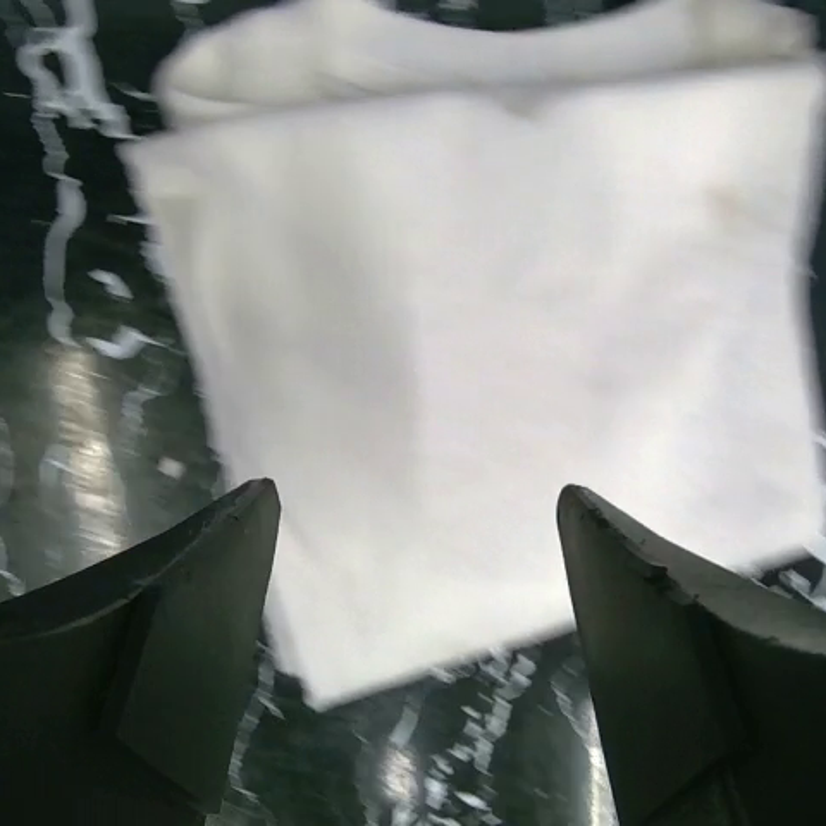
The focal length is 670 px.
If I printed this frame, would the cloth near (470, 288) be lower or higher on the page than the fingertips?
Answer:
higher
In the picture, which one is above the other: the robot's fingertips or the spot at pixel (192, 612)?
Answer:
the robot's fingertips
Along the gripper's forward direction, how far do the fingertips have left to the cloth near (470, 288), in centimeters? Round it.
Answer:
10
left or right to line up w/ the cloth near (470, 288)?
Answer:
right
